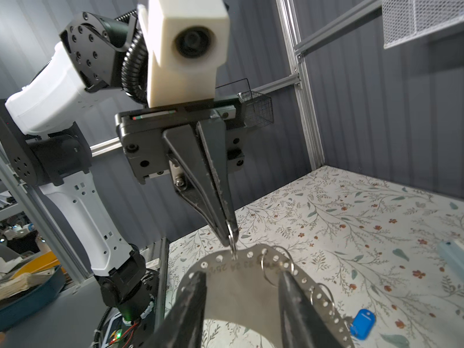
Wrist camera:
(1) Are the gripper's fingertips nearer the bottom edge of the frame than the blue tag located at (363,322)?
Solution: no
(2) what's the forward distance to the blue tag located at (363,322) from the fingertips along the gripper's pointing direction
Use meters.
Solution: ~0.11 m
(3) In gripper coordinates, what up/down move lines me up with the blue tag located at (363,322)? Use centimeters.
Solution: down by 24 cm
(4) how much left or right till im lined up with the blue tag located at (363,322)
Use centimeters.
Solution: right by 19 cm
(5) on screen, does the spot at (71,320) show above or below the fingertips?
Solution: below
